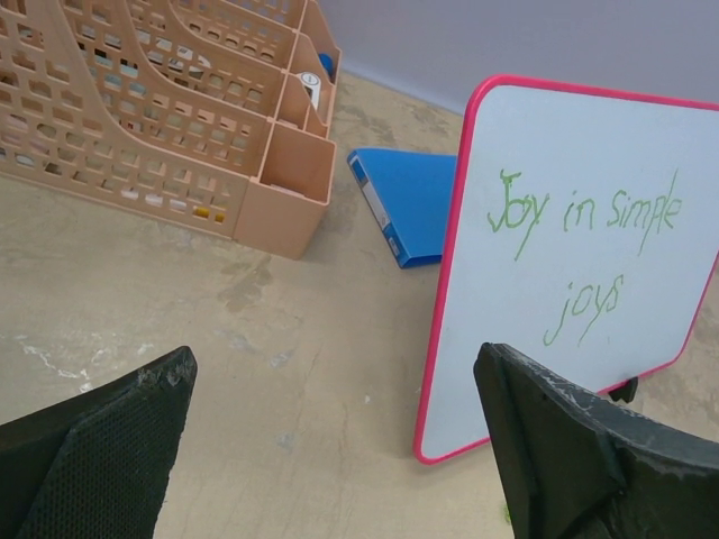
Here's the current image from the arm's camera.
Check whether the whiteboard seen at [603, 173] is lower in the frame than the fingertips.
Nope.

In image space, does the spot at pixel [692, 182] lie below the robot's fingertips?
Nope.

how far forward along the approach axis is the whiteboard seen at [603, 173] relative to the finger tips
Only counting the approach direction, the whiteboard seen at [603, 173] is forward of the fingertip plane by 23.0 cm.

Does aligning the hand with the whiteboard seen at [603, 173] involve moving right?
yep

